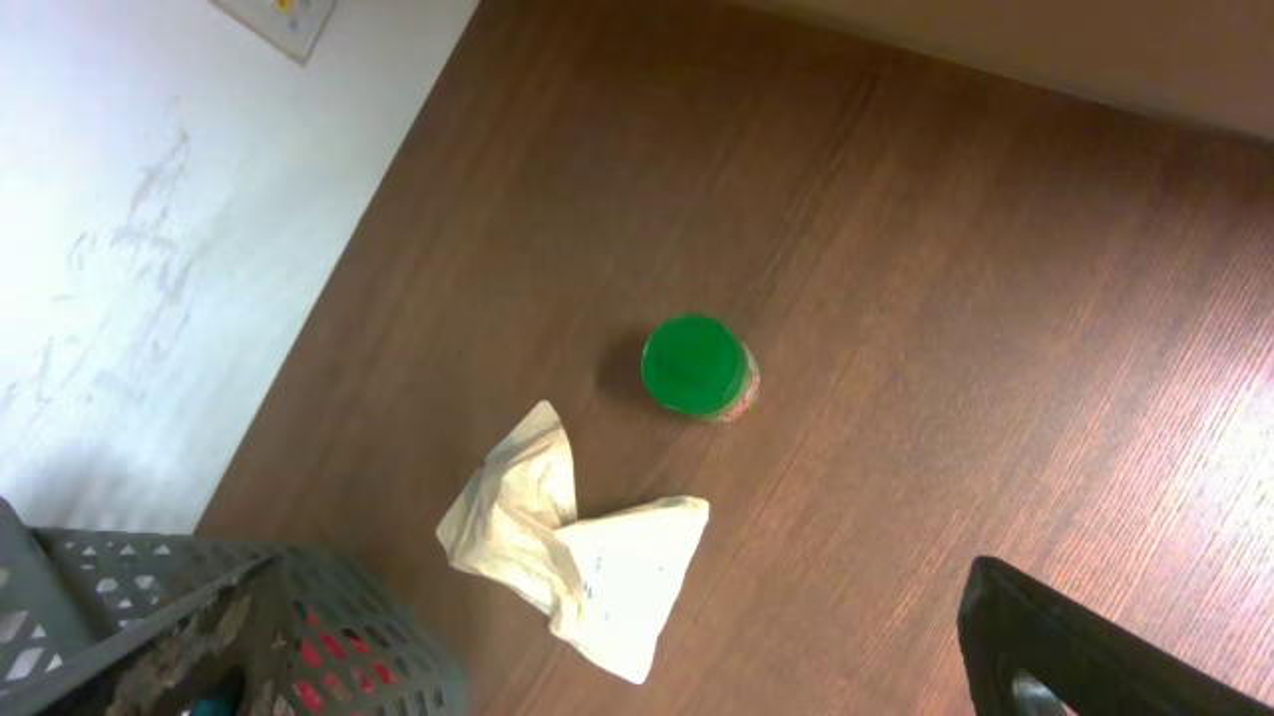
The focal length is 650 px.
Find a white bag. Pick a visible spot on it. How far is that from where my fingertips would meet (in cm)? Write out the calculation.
Where the fingertips would meet: at (629, 593), depth ≈ 9.5 cm
White bag: at (594, 569), depth ≈ 45.4 cm
Ahead = object depth - fingertip depth = 45.4 - 9.5 = 35.9 cm
Right of the fingertips ≈ -2.6 cm
Down from the fingertips ≈ 11.6 cm
Straight-line distance = sqrt(ahead^2 + right^2 + down^2) = sqrt(35.9^2 + (-2.6)^2 + 11.6^2) = 37.8 cm
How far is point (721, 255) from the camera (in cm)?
51.8
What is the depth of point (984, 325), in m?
0.439
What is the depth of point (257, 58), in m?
0.519
